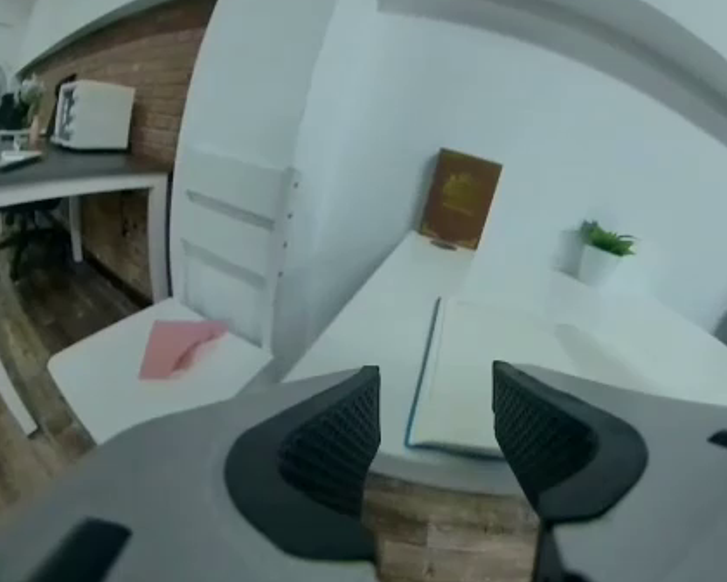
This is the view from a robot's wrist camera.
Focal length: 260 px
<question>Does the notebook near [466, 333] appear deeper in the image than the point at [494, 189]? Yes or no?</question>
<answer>No.</answer>
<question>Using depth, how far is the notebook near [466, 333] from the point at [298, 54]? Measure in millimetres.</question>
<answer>Around 635 millimetres.</answer>
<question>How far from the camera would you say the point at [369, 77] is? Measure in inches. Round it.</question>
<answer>Around 22 inches.</answer>
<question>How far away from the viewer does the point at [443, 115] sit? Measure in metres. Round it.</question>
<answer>I'd say 0.55 metres.</answer>
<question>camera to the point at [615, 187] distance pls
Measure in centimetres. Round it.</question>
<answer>It's 46 centimetres away.</answer>
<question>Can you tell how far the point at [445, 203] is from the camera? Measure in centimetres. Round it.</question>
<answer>Looks like 60 centimetres.</answer>
